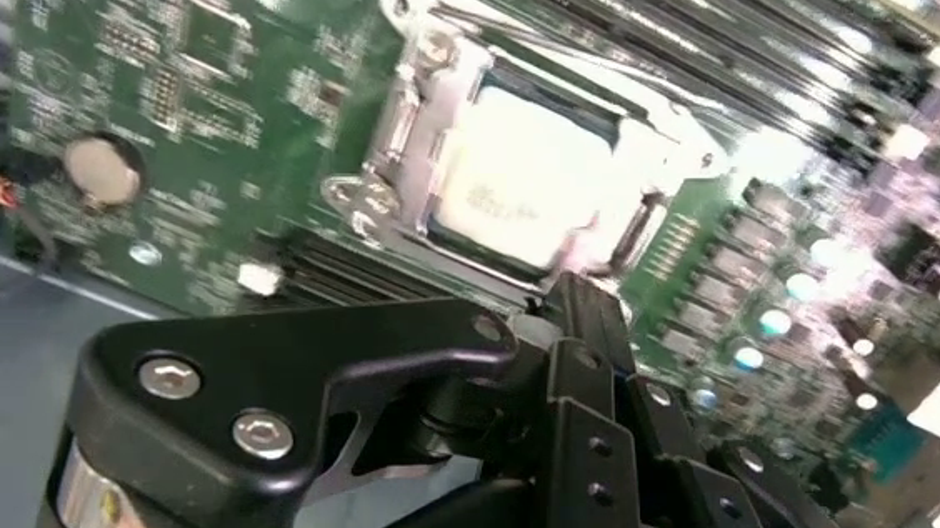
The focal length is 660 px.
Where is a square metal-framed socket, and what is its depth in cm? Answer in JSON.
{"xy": [527, 160], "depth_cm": 18.5}
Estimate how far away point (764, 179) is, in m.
0.19
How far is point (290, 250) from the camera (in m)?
0.20
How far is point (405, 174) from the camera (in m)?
0.19
